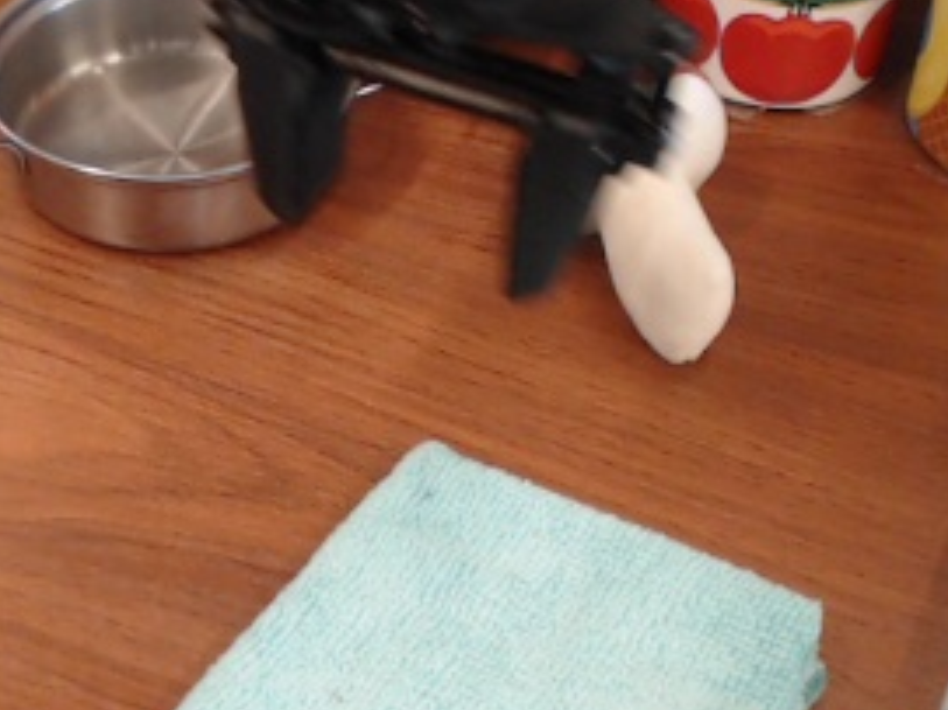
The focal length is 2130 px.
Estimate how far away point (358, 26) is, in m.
0.43
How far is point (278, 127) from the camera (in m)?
0.44
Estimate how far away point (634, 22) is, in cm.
40.6
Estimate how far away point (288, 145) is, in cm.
44.6
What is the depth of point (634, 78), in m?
0.42
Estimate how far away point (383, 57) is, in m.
0.43
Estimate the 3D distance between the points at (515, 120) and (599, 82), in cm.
2.2
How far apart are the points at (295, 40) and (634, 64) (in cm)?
7.1
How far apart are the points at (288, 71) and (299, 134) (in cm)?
1.9
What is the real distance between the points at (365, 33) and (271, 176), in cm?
4.1
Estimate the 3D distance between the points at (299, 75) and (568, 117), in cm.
6.0
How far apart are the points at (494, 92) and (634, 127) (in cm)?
3.0
